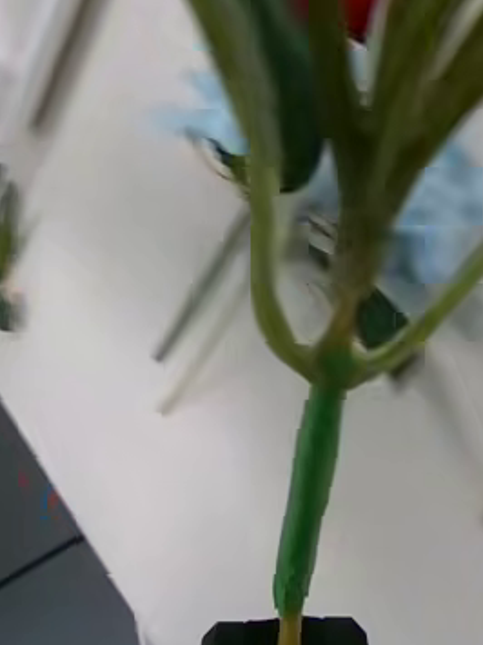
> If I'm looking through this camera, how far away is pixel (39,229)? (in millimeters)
roughly 665 millimeters
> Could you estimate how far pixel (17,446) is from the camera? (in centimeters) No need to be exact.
roughly 220 centimeters
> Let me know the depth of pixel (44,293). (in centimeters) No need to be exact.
roughly 64 centimeters
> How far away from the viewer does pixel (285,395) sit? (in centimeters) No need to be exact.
roughly 42 centimeters
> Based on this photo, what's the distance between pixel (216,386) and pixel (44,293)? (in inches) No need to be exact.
roughly 10 inches
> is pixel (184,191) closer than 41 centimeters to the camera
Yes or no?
no
